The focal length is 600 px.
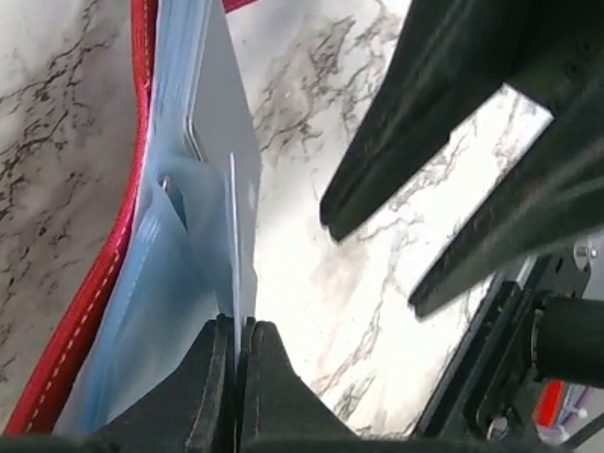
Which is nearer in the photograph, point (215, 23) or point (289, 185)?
point (215, 23)

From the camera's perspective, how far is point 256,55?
0.262m

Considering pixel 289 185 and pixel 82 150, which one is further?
pixel 289 185

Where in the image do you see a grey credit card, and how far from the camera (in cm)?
(233, 232), 13.4 cm

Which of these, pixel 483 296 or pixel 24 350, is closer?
pixel 24 350

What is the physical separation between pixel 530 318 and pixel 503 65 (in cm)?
29.0

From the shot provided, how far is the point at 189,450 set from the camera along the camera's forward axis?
0.070m

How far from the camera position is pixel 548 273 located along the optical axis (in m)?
0.458

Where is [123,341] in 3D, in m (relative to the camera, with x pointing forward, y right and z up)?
(0.120, -0.037, -0.024)

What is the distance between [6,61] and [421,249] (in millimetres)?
243

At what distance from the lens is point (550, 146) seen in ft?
0.431

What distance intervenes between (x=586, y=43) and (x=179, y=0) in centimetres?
10.8

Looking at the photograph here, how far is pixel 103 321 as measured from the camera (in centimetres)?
12.0

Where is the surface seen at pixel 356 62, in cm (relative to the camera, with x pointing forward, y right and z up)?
(30.8, 2.7, 8.3)

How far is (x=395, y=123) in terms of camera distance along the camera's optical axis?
152 mm

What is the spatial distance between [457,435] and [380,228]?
153 millimetres

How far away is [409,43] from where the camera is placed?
0.487 feet

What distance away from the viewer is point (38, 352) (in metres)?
0.194
